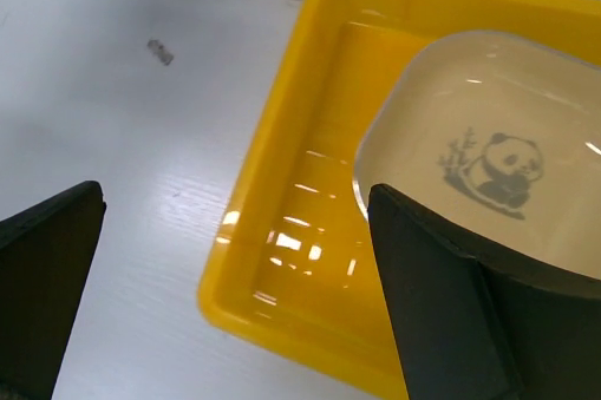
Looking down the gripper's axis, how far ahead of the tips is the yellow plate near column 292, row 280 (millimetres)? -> around 45 mm
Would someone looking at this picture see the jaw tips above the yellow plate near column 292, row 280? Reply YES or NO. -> YES
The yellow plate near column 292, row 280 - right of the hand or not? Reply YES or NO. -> YES
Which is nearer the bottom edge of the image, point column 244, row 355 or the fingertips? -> point column 244, row 355
